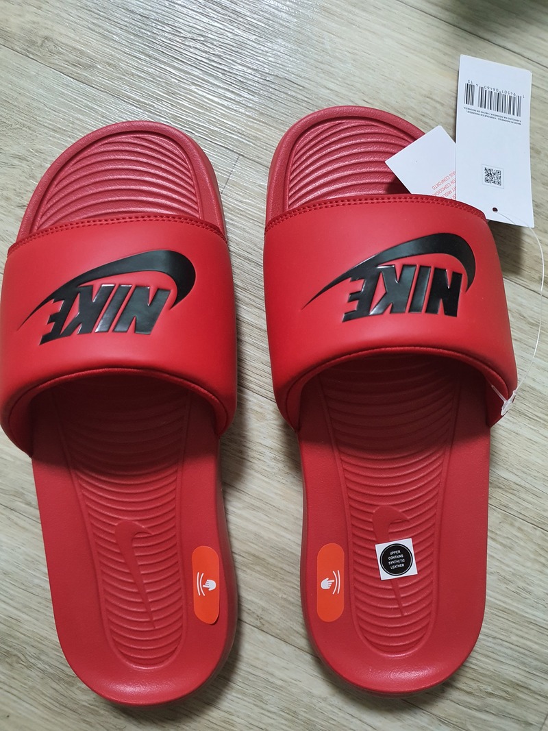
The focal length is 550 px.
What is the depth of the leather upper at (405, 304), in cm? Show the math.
Edge pixels: (266, 314), (508, 314)
Actual size ≈ 11.6 cm
Size in pixels = 508 − 266 = 242 px
Distance from the camera = focal length × actual size ÷ size in pixels = 550 × 11.6 ÷ 242 = 26.4 cm
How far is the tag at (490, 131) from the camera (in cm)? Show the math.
Edge pixels: (492, 62), (495, 221)
Actual size ≈ 8.6 cm
Size in pixels = √((495 − 492)² + (221 − 62)²) = 159 px
Distance from the camera = focal length × actual size ÷ size in pixels = 550 × 8.6 ÷ 159 = 29.7 cm
